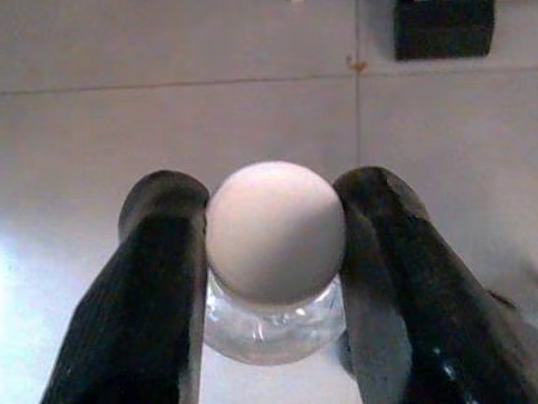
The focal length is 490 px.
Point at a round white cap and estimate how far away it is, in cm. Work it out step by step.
Location: (276, 231)
Opposite edges: (275, 162), (275, 305)
Apparent span = 305 - 162 = 143 px
Physical span ≈ 2.6 cm
Depth = focal length · physical span / apparent span = 490 · 2.6 / 143 = 8.9 cm
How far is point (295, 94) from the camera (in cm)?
65.1
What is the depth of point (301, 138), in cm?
64.8
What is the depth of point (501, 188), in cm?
61.1
